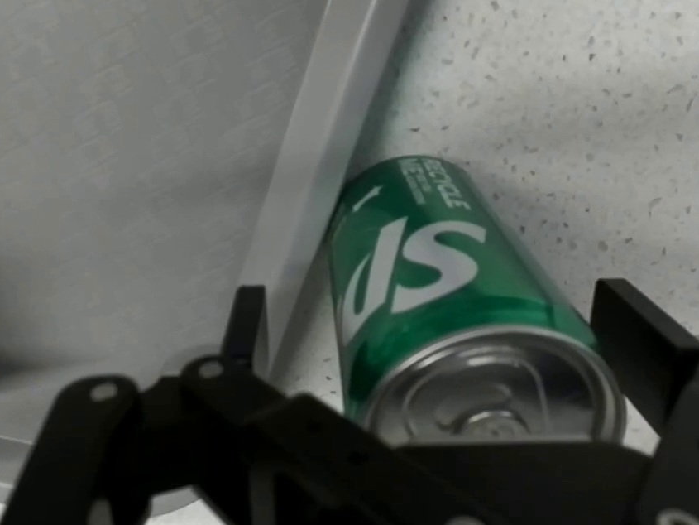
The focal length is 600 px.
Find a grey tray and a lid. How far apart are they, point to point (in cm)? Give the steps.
Grey tray: at (106, 105), depth ≈ 19.0 cm
Lid: at (506, 382), depth ≈ 12.4 cm
Offset in the image plane ≈ 12.7 cm
Depth offset = 19.0 - 12.4 = 6.6 cm
Distance = √(offset in the image plane² + depth offset²) = √(12.7² + 6.6²) = 14.3 cm
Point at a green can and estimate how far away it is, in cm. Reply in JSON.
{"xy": [473, 366], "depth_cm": 12.1}
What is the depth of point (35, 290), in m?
0.218
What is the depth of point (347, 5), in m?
0.175
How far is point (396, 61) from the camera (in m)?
0.189
